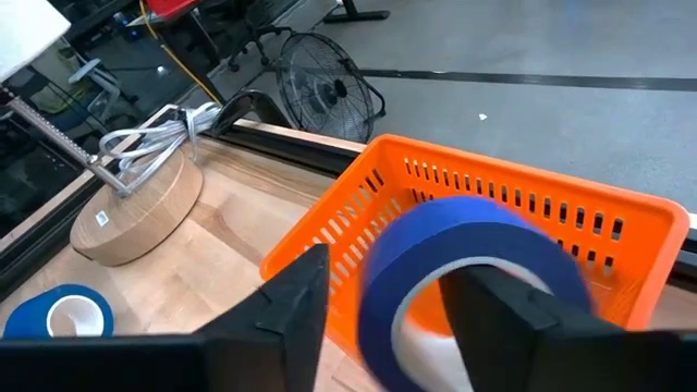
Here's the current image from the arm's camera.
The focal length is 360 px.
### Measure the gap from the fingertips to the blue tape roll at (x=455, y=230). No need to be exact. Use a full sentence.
The blue tape roll at (x=455, y=230) sits 3 cm from the gripper's fingertips.

